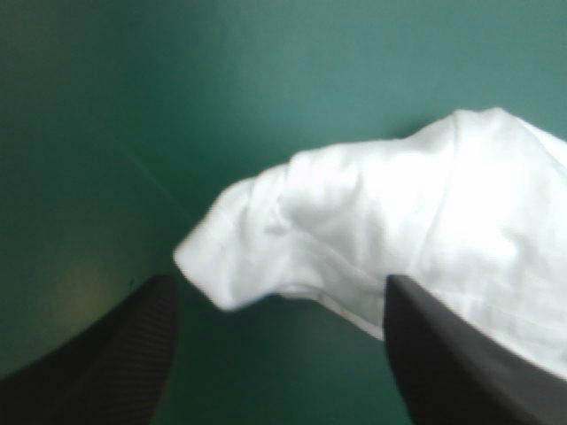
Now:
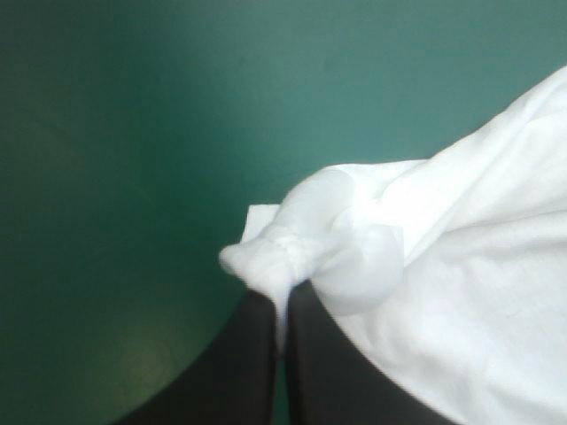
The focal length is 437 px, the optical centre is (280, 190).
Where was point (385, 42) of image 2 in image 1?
out of view
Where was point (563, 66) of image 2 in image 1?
out of view
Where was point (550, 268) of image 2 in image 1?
out of view
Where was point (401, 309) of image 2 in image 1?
out of view
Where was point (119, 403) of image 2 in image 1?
out of view
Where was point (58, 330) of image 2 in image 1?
out of view
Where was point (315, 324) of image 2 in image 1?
on the gripper
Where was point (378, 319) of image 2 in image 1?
out of view
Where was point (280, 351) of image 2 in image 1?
on the gripper
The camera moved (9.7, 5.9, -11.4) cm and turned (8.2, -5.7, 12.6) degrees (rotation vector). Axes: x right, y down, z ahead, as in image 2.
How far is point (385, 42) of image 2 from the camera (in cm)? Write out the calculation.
Match in image 1: out of view, so can't triangulate
Estimated depth: about 28.2 cm
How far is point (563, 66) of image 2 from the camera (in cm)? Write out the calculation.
Match in image 1: out of view, so can't triangulate
Estimated depth: about 26.8 cm
